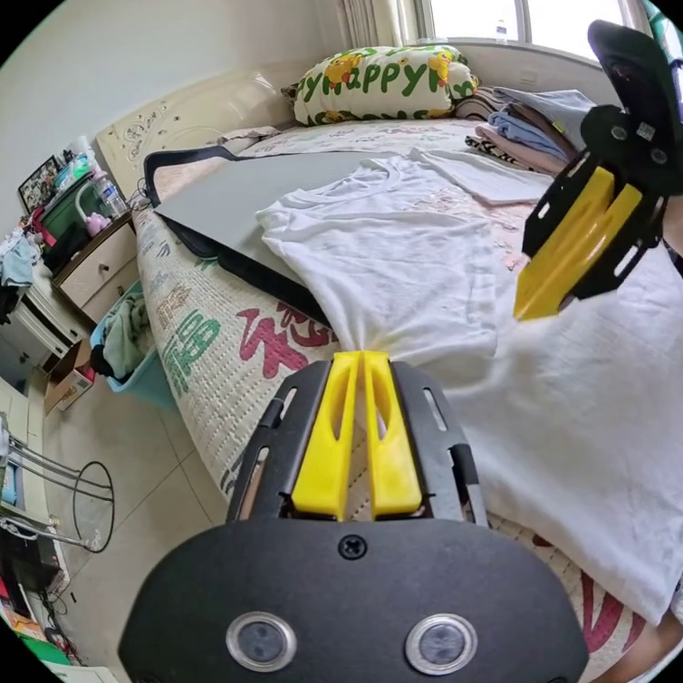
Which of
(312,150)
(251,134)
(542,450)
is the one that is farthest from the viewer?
(251,134)

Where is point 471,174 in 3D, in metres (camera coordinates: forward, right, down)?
(0.356, 0.224, -0.299)

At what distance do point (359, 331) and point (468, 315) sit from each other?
0.289 ft

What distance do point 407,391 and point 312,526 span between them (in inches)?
2.34

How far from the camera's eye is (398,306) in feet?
0.666

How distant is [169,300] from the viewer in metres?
0.352

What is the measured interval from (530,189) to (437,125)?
0.840m

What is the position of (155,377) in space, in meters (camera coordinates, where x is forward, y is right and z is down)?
(0.611, -0.531, 0.097)

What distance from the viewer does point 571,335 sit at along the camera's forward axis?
151 millimetres

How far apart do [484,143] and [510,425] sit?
0.687m

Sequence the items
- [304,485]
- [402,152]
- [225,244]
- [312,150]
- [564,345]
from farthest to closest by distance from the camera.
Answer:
[312,150] > [402,152] > [225,244] > [564,345] > [304,485]

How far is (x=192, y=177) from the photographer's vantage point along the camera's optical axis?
97.8 centimetres

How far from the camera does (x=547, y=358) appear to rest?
5.84 inches

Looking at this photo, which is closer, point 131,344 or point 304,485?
point 304,485

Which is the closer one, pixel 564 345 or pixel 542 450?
pixel 542 450

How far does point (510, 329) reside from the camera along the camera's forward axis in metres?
0.171

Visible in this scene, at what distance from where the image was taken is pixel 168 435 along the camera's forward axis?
2.444 ft

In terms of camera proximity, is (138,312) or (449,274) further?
(138,312)

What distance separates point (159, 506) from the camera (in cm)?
59.8

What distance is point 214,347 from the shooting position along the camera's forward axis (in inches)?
9.63

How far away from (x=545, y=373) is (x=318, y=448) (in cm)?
16.7

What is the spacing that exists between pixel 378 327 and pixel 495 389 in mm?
99

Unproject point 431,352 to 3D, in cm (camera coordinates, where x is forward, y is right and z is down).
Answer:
(16.7, 6.2, 0.8)
